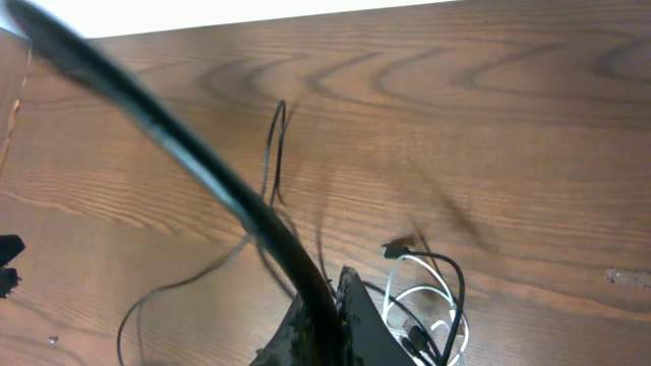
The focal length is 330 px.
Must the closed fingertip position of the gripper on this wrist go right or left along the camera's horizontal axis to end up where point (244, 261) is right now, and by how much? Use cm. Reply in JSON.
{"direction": "left", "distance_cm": 10.9}

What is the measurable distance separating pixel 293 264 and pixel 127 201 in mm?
590

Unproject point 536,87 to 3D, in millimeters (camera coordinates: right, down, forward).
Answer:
(238, -104, 364)

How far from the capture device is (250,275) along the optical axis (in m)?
0.459

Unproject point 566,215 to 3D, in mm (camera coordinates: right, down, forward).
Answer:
(251, 35, 337)

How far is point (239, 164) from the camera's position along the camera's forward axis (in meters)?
0.493

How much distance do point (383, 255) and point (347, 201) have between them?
8.1cm

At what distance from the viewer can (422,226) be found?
38.7cm

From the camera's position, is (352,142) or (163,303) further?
(163,303)

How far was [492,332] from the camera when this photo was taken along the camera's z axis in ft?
1.133

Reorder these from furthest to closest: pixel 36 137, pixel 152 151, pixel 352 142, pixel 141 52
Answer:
pixel 36 137, pixel 141 52, pixel 152 151, pixel 352 142

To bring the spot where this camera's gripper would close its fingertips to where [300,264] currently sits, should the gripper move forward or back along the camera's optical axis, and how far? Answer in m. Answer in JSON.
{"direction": "back", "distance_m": 0.020}

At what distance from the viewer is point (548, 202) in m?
0.344

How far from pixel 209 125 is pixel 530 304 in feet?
1.600

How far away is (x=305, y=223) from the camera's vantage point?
1.445 ft

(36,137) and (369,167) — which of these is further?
(36,137)

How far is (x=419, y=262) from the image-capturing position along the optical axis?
0.382 metres

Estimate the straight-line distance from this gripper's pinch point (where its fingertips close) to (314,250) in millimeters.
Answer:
340

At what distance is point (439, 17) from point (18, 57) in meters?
0.880

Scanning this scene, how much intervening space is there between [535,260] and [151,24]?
2.247ft

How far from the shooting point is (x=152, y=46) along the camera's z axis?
60.0 cm

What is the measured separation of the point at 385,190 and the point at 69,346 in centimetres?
60.4

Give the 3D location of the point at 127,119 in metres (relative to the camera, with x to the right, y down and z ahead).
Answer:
(-0.353, -0.113, 0.595)

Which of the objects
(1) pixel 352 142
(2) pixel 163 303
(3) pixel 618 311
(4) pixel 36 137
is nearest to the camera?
(3) pixel 618 311

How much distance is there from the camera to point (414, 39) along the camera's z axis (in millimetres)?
423

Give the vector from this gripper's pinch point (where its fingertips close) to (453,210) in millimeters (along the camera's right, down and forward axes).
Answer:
(150, -1, 282)

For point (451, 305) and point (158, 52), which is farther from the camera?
point (158, 52)
